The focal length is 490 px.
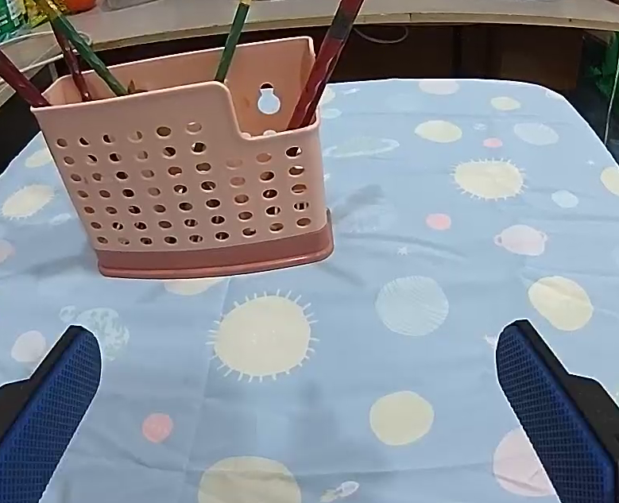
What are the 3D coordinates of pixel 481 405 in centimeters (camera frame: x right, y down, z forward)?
(9.7, 8.9, 25.7)

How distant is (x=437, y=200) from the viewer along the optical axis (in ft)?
1.281

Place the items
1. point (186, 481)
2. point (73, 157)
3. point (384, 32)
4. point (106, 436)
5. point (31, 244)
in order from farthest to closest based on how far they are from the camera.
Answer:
1. point (384, 32)
2. point (31, 244)
3. point (73, 157)
4. point (106, 436)
5. point (186, 481)

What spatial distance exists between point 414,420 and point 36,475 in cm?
21.6

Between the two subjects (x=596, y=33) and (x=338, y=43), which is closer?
(x=338, y=43)

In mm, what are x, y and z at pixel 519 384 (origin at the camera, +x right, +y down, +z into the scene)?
(47, 31, 102)

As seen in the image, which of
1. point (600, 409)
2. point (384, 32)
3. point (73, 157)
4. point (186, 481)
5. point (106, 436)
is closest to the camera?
point (600, 409)

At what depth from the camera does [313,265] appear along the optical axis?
35.1cm

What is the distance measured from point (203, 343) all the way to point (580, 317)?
247 millimetres

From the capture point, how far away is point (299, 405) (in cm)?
27.3

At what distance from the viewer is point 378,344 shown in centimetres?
29.8

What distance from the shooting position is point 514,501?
21.3cm

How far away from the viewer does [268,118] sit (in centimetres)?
34.3

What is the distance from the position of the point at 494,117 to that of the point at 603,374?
0.320 metres

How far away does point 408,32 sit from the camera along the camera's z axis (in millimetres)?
805

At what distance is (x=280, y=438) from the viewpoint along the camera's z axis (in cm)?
25.9

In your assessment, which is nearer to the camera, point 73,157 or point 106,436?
point 106,436

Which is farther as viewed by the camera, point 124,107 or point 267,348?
point 267,348

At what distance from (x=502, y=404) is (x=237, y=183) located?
0.691 ft

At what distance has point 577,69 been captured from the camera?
2.780ft

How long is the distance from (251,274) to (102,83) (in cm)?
17.6

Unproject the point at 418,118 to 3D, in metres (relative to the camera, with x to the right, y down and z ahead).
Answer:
(0.114, -0.137, 0.493)

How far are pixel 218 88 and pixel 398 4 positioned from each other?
0.591 m
